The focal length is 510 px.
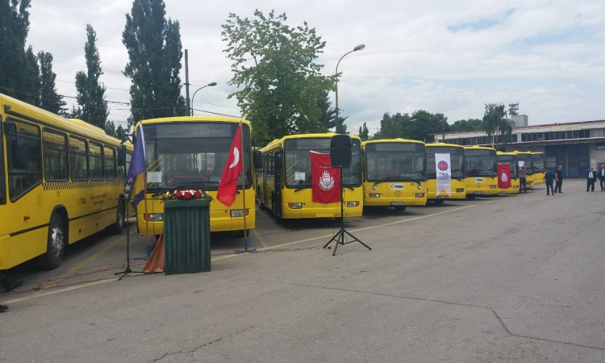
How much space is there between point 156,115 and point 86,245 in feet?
89.4

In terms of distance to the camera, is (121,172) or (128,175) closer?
(128,175)

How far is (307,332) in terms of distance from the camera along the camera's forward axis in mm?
5230

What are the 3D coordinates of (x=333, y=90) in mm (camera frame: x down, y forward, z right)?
(-4359, 24609, 1492)

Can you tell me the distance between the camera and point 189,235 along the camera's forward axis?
880cm

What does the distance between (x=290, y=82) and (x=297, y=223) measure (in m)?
8.61

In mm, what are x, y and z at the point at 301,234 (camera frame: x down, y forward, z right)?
(1516, 14695, -35)

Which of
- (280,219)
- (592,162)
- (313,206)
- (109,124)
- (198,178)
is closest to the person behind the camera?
(198,178)

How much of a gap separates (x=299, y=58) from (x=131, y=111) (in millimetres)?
19798

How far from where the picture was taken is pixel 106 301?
22.9 ft

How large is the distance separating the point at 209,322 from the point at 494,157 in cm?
2586

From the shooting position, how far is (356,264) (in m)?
9.16

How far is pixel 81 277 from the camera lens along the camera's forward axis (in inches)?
355

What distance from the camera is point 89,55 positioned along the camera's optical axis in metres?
47.2

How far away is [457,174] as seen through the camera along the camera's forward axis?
2495 cm

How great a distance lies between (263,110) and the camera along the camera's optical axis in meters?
23.7

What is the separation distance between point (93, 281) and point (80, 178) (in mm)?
3936

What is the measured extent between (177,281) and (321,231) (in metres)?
7.45

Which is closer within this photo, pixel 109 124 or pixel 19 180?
pixel 19 180

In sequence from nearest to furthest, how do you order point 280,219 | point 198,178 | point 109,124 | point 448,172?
point 198,178 < point 280,219 < point 448,172 < point 109,124

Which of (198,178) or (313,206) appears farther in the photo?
(313,206)

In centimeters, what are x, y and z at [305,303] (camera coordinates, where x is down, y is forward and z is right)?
(153, 642, 4)

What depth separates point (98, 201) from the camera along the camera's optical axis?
42.9ft
